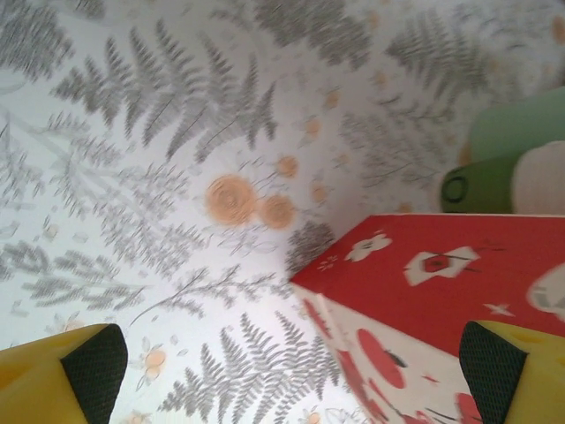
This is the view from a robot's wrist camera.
What's the z-distance of the point at x=287, y=144 from the camera?
[A] 48.1 centimetres
[B] 29.5 centimetres
-> [B]
Tell me how far into the scene the point at x=135, y=135 sits, measured from the camera.
[A] 50.7 centimetres
[B] 105.8 centimetres
[C] 24.3 centimetres
-> [C]
Report the depth value at the point at x=24, y=26.
[A] 8.7 centimetres
[B] 5.5 centimetres
[C] 21.5 centimetres
[D] 13.6 centimetres
-> [C]
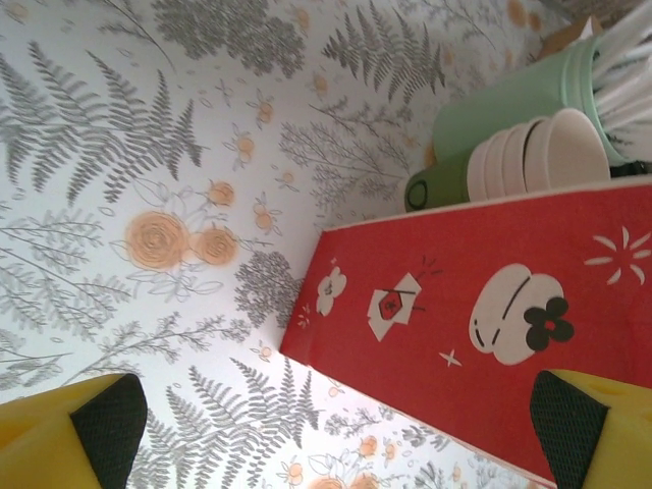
What's the z-distance of the point at x=95, y=297 from the camera?
[A] 25.3 centimetres
[B] 11.6 centimetres
-> [A]
Tell me how far into the scene the point at x=518, y=159 sits, measured from the camera.
[A] 26.7 centimetres
[B] 13.1 centimetres
[C] 54.1 centimetres
-> [A]
Report the depth value at the point at x=122, y=401.
[A] 4.3 centimetres
[B] 17.0 centimetres
[C] 8.6 centimetres
-> [C]
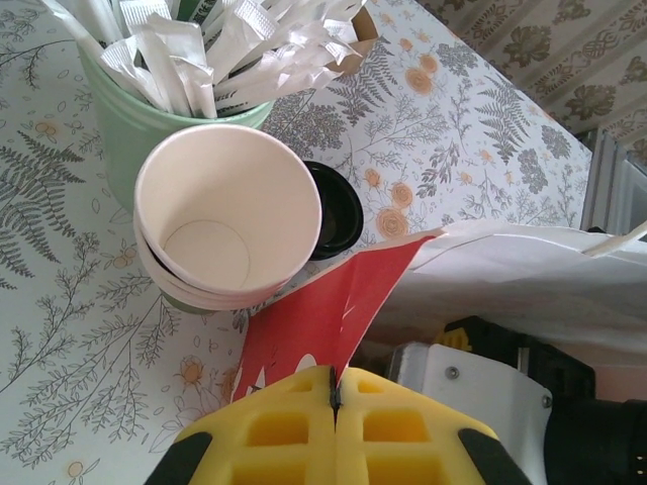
What's the z-distance of the point at x=511, y=337 from the camera?
[A] 22.4 centimetres
[B] 35.2 centimetres
[C] 55.5 centimetres
-> [A]
Tell me how far into the scene the point at x=394, y=32 sits, measured from the camera.
[A] 19.7 centimetres
[B] 32.1 centimetres
[C] 52.2 centimetres
-> [C]
Report the depth value at the point at x=625, y=150.
[A] 38.5 centimetres
[B] 22.3 centimetres
[C] 66.7 centimetres
[D] 115.3 centimetres
-> [C]
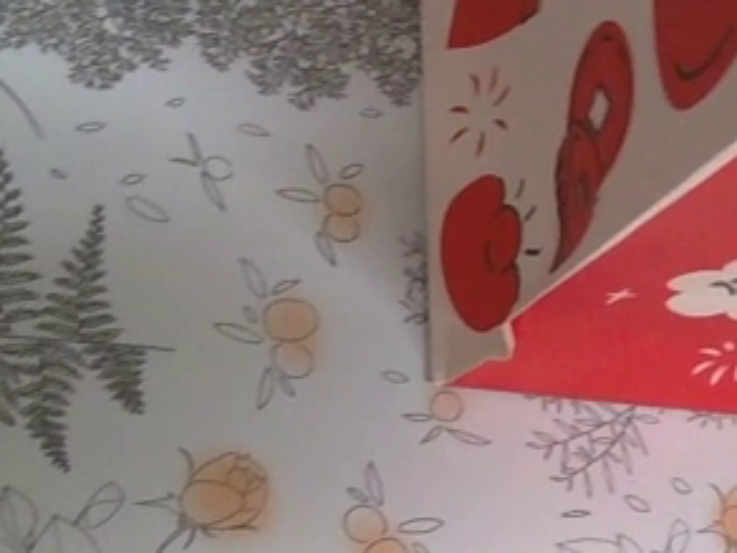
What's the z-distance of the point at x=556, y=56 from the camera?
[A] 28.5 centimetres
[B] 19.1 centimetres
[C] 63.0 centimetres
[D] 42.4 centimetres
-> [B]
Tell me how far into the scene the point at x=384, y=41 sits, measured from the camera.
[A] 13.7 centimetres
[B] 28.3 centimetres
[C] 3.2 centimetres
[D] 6.7 centimetres
-> [B]
Report the depth value at the point at x=301, y=253.
[A] 24.7 centimetres
[B] 41.4 centimetres
-> [A]
